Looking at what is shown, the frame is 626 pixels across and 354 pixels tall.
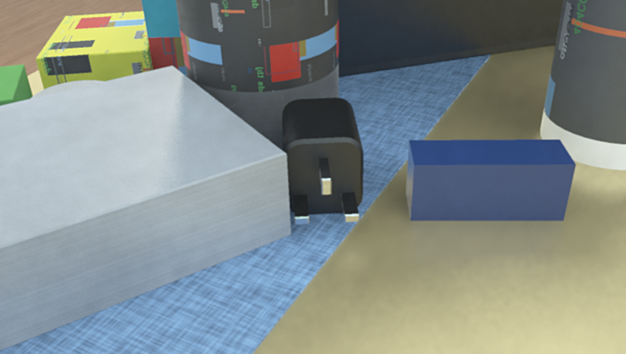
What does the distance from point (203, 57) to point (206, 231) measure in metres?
0.110

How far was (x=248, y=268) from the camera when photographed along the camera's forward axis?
26.5cm

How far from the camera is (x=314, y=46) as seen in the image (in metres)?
0.324

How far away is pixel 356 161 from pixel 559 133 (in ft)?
0.422

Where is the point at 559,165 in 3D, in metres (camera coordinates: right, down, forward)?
(0.108, -0.005, 0.274)

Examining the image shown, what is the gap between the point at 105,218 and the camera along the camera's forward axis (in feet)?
0.746

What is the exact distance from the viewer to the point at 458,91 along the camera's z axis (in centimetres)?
41.7

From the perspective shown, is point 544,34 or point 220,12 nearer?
point 220,12

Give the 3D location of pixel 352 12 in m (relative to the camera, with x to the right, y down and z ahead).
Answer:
(0.025, -0.105, 0.400)

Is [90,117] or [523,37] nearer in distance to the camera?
[90,117]

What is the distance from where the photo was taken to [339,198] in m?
0.291

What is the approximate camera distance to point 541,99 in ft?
1.328

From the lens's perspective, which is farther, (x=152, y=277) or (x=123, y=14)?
(x=123, y=14)

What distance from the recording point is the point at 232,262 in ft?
0.879

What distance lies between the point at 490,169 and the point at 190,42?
0.542 ft

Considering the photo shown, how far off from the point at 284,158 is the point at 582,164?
171 mm

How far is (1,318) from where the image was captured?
22.2 centimetres

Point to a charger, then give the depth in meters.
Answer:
[322,150], 0.278 meters
